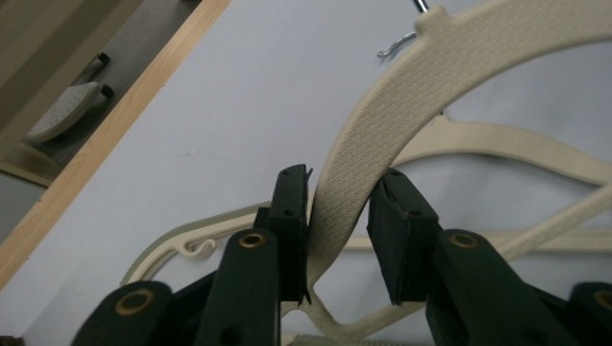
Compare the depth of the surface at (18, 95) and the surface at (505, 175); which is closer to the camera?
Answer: Closer: the surface at (505, 175)
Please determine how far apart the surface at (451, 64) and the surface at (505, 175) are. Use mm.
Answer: Around 116 millimeters, point to point.
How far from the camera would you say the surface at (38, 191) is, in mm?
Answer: I'd estimate 1126 millimeters.
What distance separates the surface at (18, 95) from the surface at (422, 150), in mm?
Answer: Estimated: 1346 millimeters.
